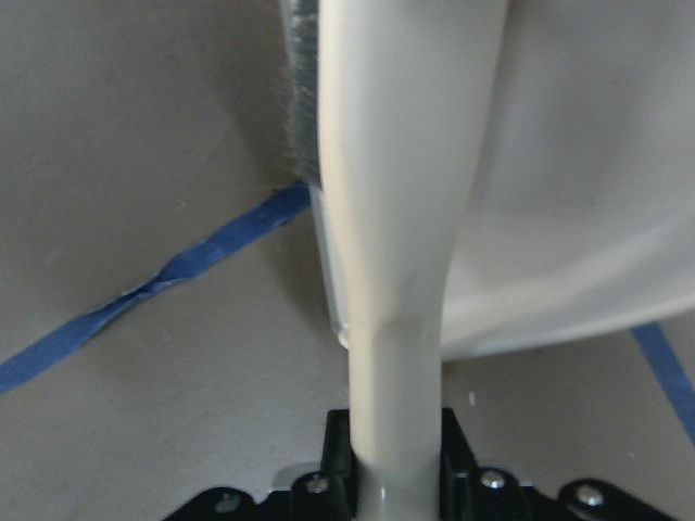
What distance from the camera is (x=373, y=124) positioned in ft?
0.35

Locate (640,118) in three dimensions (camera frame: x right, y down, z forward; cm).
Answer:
(8.6, -4.3, 14.9)

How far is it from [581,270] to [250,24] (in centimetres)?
13.2

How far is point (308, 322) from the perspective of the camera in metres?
0.17

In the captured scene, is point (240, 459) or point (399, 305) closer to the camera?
point (399, 305)

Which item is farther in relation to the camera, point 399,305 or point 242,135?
point 242,135

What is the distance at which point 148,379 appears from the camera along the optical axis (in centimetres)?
17.0

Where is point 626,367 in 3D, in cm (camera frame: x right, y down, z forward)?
(9.4, 3.6, 17.2)

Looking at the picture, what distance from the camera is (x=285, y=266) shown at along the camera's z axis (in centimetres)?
16.5

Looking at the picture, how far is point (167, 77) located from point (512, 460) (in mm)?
171

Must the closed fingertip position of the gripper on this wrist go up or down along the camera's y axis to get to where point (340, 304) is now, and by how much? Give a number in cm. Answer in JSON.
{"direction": "up", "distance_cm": 4.4}

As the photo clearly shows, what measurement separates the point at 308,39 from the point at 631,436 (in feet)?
0.55

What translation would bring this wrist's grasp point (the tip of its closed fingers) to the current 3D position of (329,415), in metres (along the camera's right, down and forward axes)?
(-0.019, -0.010, -0.004)

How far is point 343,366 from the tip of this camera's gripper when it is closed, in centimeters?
2.8

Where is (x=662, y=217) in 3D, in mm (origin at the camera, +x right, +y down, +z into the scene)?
(94, -14, 152)

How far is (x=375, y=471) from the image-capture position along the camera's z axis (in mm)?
127

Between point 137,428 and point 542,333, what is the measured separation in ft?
0.46

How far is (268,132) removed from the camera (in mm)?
164

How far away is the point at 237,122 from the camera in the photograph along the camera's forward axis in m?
0.16

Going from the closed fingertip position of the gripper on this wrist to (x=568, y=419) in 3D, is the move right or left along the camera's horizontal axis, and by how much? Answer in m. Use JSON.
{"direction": "right", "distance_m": 0.062}

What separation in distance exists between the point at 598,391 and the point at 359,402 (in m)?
0.09

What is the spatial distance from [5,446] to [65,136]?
0.352 ft

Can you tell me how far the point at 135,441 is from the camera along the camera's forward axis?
0.17 meters

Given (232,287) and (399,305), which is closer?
(399,305)

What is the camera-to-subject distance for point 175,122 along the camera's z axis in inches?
6.44
